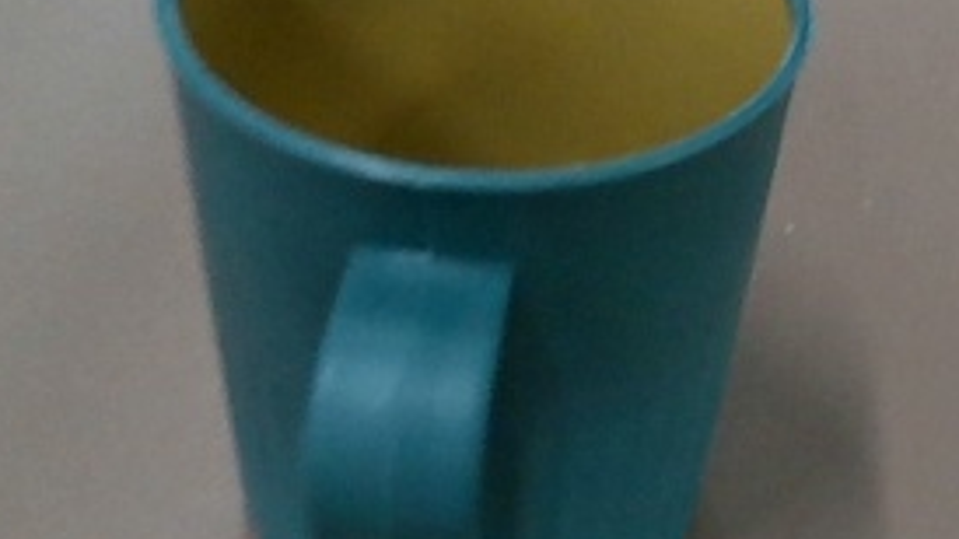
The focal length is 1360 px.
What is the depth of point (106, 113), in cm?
30.1
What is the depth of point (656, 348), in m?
0.17
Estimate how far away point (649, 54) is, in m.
0.20
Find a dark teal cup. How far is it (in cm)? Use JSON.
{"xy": [481, 75], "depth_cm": 21.6}
